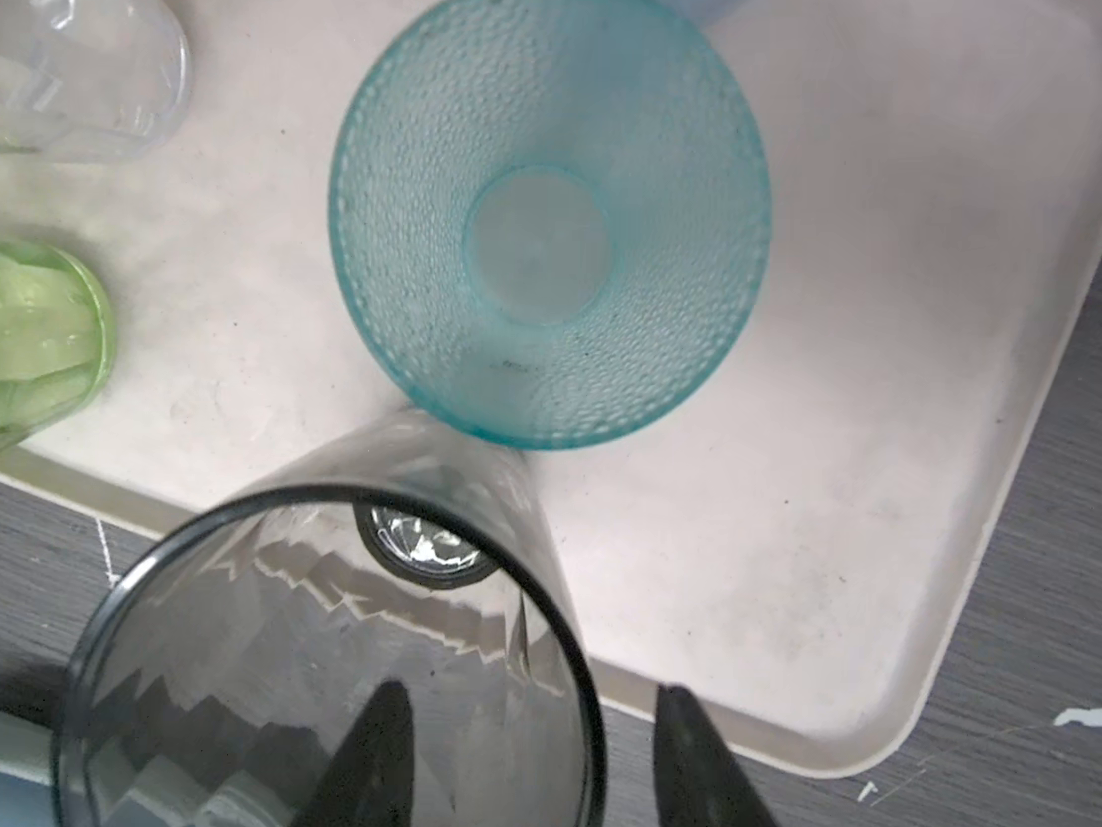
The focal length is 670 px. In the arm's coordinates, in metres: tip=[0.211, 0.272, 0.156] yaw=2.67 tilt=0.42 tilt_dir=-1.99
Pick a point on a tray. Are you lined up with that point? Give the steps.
Tray: at (774, 531)
Spot straight below the gripper: (557, 695)
Error right in the image ≈ 0.075 m
Error up in the image ≈ -0.021 m (as if seen from straight overhead; perspective puts the point's pixel above the landing spot)
Image right, in the arm's axes = (cos(yaw), sin(yaw)) = (cos(2.67), sin(2.67)) = (-0.891, 0.454)
Image up, in the arm's axes = (-sin(yaw), cos(yaw)) = (-0.454, -0.891)
Move = error right × image right + error up × image up = 0.075 × (-0.891, 0.454) + (-0.021) × (-0.454, -0.891) = (-0.057, 0.053) m
Goal = tip + move = (0.211, 0.272) + (-0.057, 0.053) = (0.154, 0.325) m
Length of the move = √((-0.057)² + 0.053²) = 0.078 m
Lined up (within 0.02 m)? 0.078 ≥ 0.02, so no
